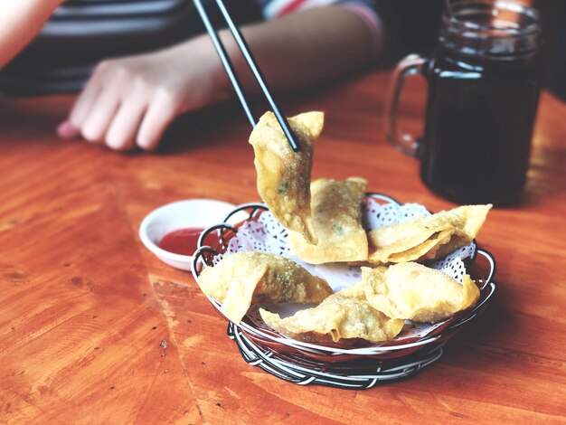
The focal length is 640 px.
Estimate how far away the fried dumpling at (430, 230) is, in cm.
37.4
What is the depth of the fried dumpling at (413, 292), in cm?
31.9
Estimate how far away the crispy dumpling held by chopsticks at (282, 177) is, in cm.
35.2
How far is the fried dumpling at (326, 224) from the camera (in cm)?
38.2
